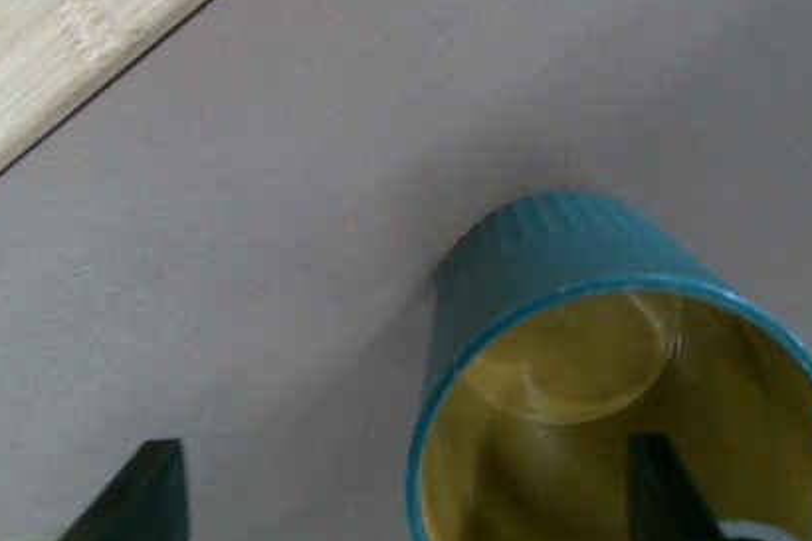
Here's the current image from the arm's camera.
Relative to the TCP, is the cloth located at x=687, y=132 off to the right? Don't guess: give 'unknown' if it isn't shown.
unknown
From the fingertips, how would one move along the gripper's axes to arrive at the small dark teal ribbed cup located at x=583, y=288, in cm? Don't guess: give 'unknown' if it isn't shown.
right by 3.4 cm; up by 4.0 cm; back by 1.7 cm
